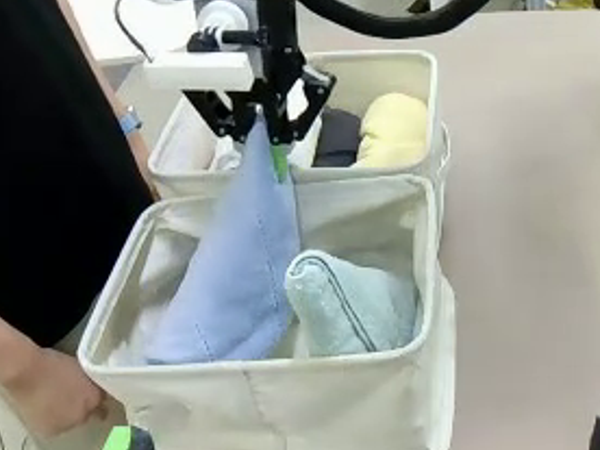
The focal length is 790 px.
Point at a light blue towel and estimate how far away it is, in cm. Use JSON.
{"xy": [353, 307], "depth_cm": 54.9}
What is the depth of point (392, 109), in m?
0.858
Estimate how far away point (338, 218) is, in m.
0.719
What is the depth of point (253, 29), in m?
0.540
